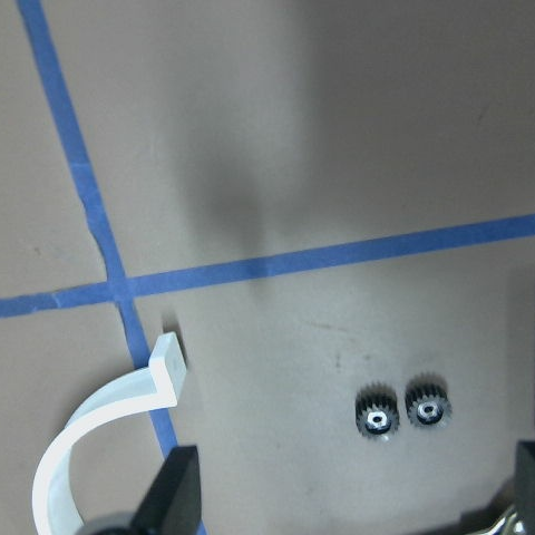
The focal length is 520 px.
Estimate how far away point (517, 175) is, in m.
0.231
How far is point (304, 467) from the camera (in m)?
0.286
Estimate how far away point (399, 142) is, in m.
0.228
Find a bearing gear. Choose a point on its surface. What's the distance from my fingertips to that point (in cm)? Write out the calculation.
Where the fingertips would meet: pixel (353, 454), depth: about 16.0 cm
Bearing gear: pixel (428, 406), depth: about 26.4 cm
Forward = object depth - fingertip depth = 26.4 - 16.0 = 10.4 cm
Right of the fingertips: about 4.6 cm
Down from the fingertips: about 1.3 cm
Straight-line distance = sqrt(forward^2 + right^2 + down^2) = sqrt(10.4^2 + 4.6^2 + 1.3^2) = 11.4 cm
